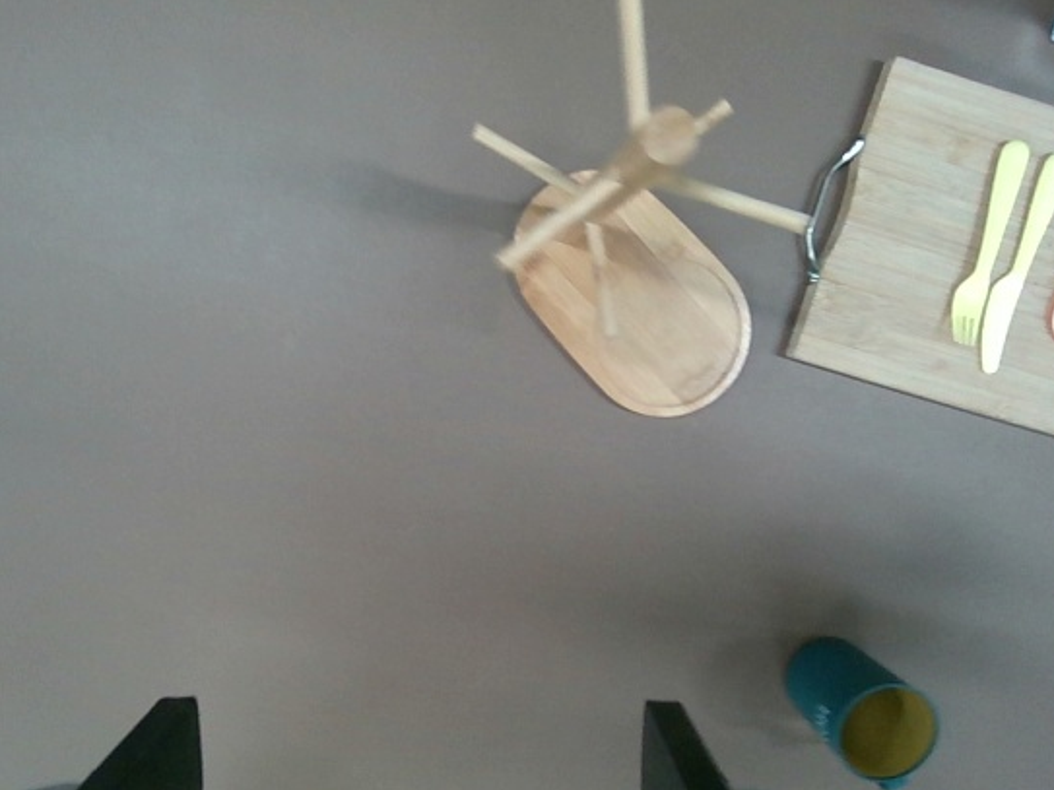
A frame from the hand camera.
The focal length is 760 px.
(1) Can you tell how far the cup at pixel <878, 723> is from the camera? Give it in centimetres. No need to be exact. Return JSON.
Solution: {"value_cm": 61}
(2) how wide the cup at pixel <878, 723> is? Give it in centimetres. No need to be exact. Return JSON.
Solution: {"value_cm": 7}
